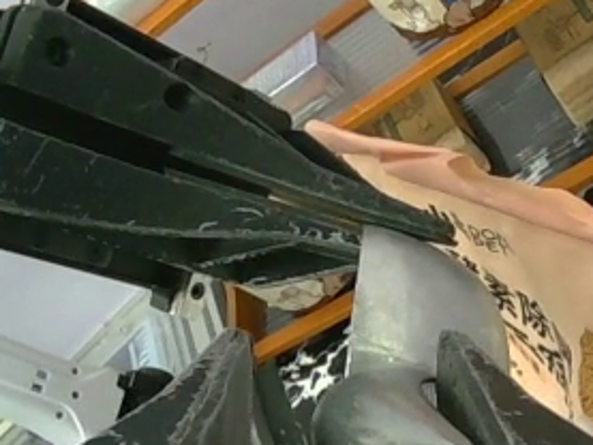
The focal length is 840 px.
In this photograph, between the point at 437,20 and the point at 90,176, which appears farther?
the point at 437,20

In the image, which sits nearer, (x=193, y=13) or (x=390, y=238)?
(x=390, y=238)

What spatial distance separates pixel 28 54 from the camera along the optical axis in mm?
211

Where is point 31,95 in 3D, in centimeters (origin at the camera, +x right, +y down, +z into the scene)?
(-6.6, -3.2, 21.5)

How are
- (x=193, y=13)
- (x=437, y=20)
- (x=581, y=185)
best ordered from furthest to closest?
(x=193, y=13) > (x=581, y=185) > (x=437, y=20)

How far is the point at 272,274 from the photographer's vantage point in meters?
0.264

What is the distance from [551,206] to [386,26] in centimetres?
38.3

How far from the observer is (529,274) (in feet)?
1.160

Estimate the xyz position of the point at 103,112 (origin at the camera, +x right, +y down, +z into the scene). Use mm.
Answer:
(-49, -28, 219)

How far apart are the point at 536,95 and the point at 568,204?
438 millimetres

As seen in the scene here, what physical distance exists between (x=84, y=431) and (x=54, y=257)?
0.425 metres

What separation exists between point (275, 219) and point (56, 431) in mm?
467

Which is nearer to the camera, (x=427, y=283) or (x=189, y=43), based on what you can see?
(x=427, y=283)

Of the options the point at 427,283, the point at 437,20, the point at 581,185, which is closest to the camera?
the point at 427,283

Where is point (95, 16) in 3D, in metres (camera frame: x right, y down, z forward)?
(-0.056, -0.058, 0.241)

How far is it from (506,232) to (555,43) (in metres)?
0.353

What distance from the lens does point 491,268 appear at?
373 millimetres

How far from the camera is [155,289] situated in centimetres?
27.2

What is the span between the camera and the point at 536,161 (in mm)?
680

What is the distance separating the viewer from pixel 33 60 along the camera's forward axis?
0.212 m

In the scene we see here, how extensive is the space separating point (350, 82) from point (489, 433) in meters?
0.565

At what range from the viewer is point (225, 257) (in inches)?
10.03

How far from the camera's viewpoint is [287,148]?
0.226 metres
